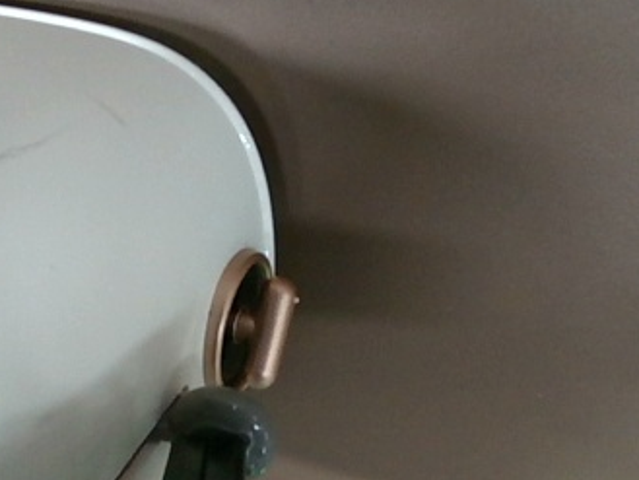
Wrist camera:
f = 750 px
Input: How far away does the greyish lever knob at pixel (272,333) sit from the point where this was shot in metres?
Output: 0.196 m
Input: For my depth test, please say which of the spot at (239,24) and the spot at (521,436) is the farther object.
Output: the spot at (521,436)
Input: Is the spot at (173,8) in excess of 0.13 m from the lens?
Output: yep
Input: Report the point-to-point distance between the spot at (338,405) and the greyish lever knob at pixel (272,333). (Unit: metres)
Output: 0.074 m
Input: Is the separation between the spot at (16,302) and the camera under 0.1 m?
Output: nope
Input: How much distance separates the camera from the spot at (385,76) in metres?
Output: 0.197 m
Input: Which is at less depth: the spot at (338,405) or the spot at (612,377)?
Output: the spot at (612,377)
